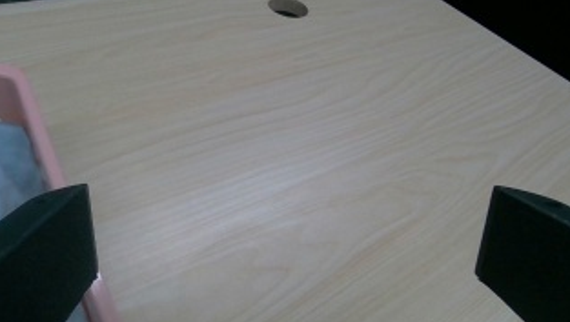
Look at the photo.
Of the pair point <168, 60> and point <430, 30>, the one farther out is point <430, 30>.
In this photo, of point <266, 42> and point <414, 40>, the more distant one is point <414, 40>.
The distance between the lens and point <130, 264> is 22.8 cm.
The actual distance between point <266, 42> and point <168, 60> is close to 11.1 cm.
The actual distance between point <414, 40> and point <285, 262> is close to 35.4 cm.
The direct distance between point <61, 228> and point <130, 264> works out to 17.2 cm.
The distance from the camera to point <285, 262> comes out to 25.2 cm.
